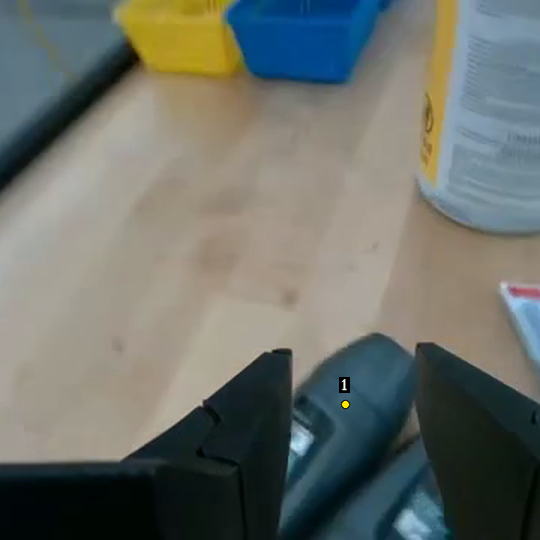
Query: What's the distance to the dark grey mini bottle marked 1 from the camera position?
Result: 0.189 m
